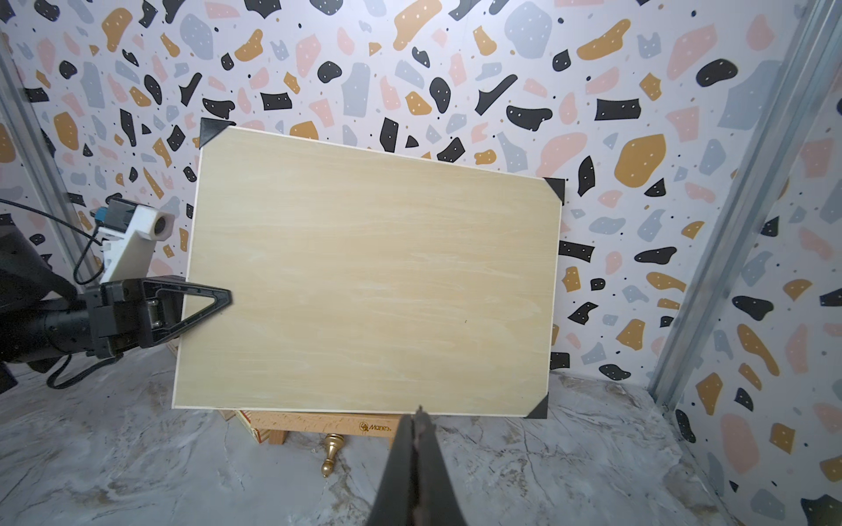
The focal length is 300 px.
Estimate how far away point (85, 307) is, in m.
0.29
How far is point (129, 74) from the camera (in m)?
0.51
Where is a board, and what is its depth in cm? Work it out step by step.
Pixel: (384, 260)
Edge pixels: (188, 265), (553, 293)
Size in the image = sqrt((553 - 188)**2 + (293 - 265)**2) = 366 px
Physical size ~ 42.3 cm
Depth = focal length * physical size / size in the image = 300 * 42.3 / 366 = 34.7 cm
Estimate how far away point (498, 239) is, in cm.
36.6
